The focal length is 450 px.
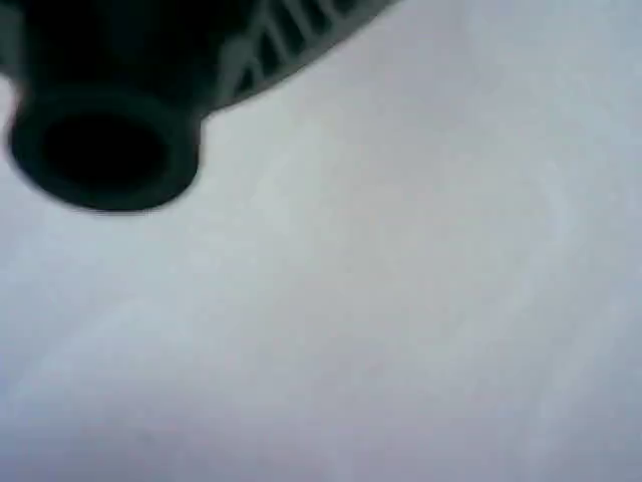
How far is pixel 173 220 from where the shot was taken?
20.5cm

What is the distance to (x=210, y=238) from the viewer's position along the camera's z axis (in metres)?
0.207

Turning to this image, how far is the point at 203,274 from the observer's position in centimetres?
21.4

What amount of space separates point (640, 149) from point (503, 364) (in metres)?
0.114

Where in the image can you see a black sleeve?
[100,151]

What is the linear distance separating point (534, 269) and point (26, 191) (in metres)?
0.230

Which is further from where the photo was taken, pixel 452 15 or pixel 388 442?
pixel 388 442

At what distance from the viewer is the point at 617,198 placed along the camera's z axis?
0.195m

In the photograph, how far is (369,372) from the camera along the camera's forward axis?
23.0 centimetres

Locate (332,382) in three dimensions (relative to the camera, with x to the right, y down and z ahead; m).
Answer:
(0.009, 0.076, 0.233)

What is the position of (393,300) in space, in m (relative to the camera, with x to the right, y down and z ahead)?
(0.037, 0.032, 0.216)

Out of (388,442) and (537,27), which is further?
(388,442)

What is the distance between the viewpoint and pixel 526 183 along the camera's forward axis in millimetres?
194

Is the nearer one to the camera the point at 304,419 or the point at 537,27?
the point at 537,27

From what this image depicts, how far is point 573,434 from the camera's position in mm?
241

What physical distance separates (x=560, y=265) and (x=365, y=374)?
105mm

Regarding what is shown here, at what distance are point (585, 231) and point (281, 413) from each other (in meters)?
0.171

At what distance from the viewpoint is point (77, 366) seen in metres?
0.235
